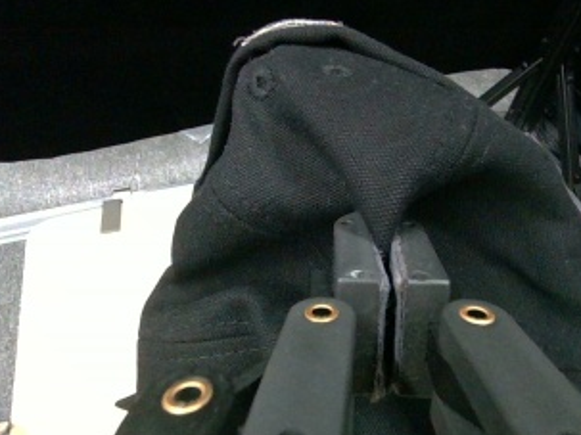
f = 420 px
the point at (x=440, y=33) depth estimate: 44.3 in
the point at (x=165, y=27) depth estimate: 36.8 in
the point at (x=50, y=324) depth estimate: 16.5 in
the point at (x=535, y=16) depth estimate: 45.3 in
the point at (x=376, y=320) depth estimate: 3.0 in
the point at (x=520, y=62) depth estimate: 50.4 in
